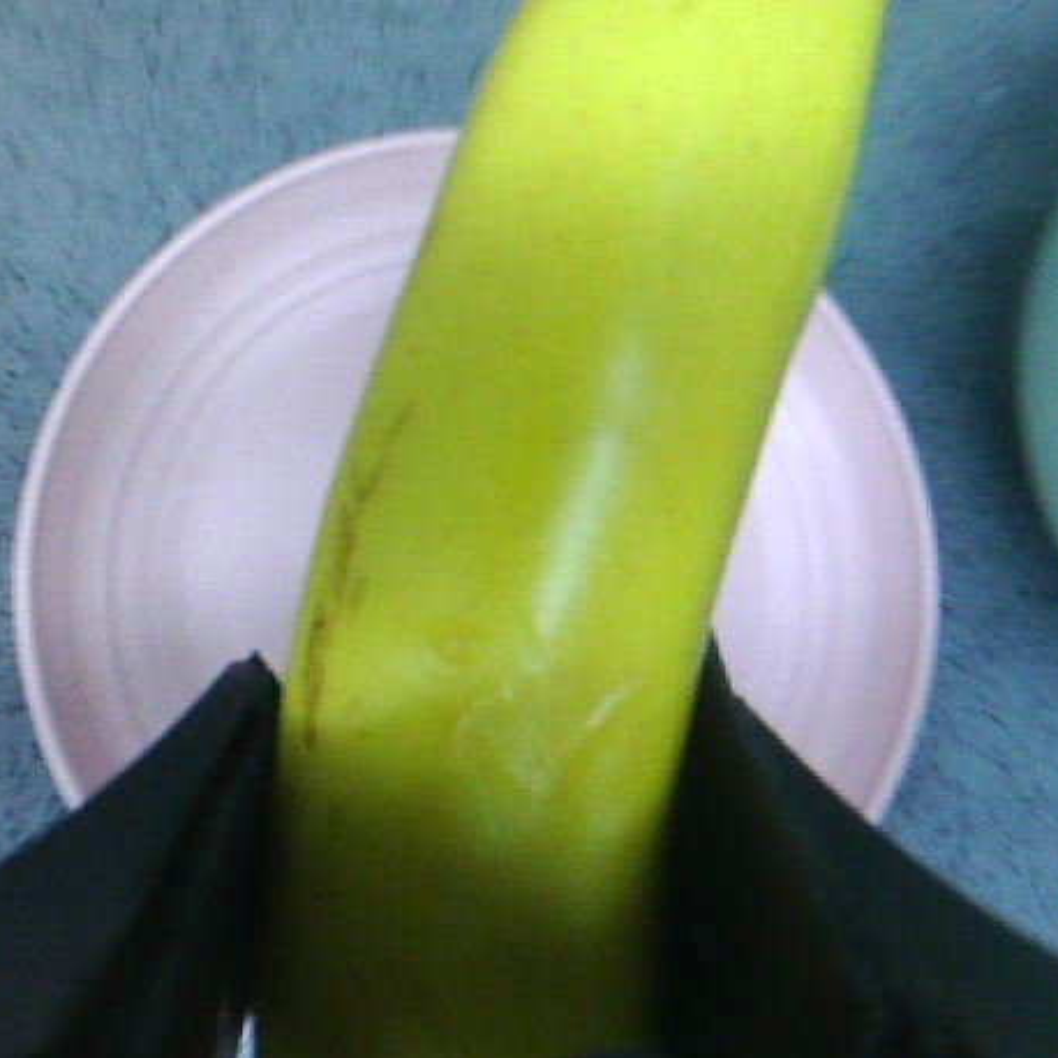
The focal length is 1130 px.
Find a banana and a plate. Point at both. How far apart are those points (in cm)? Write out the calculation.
Banana: pixel (548, 463), depth ≈ 9.7 cm
Plate: pixel (204, 405), depth ≈ 25.7 cm
Difference in the image plane ≈ 7.3 cm
Depth difference = 25.7 − 9.7 = 16.0 cm
Distance = √(difference in the image plane² + depth difference²) = √(7.3² + 16.0²) = 17.6 cm
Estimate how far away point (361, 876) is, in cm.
9.7
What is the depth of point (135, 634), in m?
0.25
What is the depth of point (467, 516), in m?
0.10
